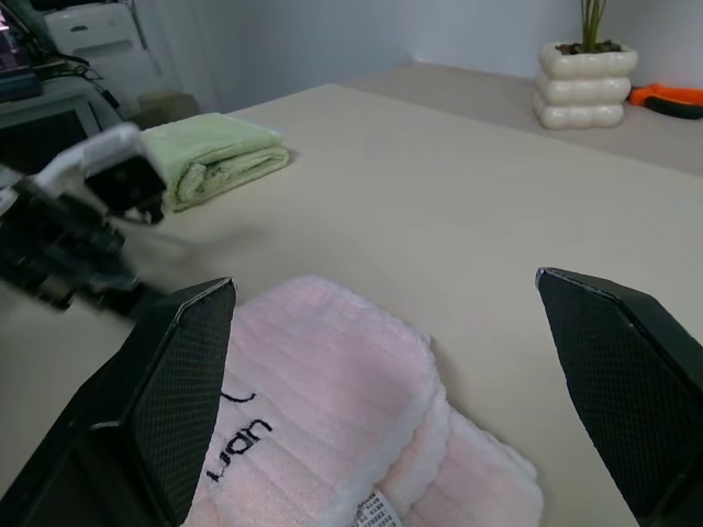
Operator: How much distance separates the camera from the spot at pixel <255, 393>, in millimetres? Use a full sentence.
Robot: The spot at pixel <255, 393> is at a depth of 215 mm.
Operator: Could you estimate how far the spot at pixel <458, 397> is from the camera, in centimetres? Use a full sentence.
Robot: The distance from the camera to the spot at pixel <458, 397> is 22.0 cm.
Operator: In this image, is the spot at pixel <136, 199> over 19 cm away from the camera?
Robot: Yes.
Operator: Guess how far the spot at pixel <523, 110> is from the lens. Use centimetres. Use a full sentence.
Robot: Along the camera's viewing axis, the spot at pixel <523, 110> is 56.2 cm out.
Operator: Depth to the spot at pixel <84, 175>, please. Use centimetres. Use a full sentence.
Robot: The camera sees the spot at pixel <84, 175> at a depth of 23.9 cm.
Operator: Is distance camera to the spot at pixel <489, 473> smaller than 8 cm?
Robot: No.
